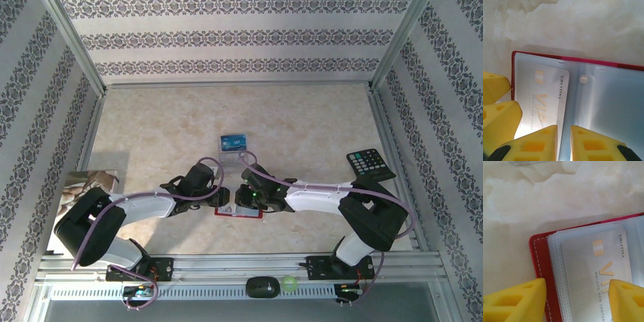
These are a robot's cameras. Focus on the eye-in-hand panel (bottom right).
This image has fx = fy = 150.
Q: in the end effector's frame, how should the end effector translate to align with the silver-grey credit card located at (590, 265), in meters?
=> right 0.009 meters / up 0.005 meters
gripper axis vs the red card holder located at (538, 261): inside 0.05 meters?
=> yes
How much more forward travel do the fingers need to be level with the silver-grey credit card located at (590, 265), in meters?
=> about 0.015 meters
